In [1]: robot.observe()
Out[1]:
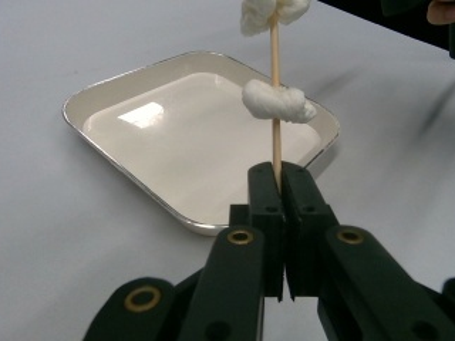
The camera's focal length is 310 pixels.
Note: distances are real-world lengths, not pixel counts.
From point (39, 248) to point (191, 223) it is 74 mm.
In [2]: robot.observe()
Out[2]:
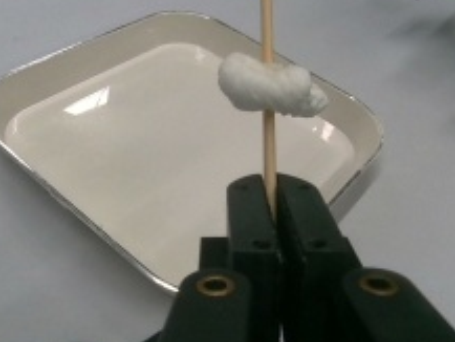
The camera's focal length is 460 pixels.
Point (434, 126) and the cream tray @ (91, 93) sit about 197 mm from each other.
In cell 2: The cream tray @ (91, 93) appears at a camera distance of 235 mm.
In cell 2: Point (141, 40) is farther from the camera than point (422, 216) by 46 mm.
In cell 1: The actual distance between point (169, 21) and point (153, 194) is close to 277 mm.
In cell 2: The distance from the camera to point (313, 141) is 239 mm.
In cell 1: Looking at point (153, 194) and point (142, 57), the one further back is point (142, 57).
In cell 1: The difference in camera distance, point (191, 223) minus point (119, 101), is -86 mm.
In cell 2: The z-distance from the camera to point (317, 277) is 74 mm.
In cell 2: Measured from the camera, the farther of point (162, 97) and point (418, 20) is point (418, 20).
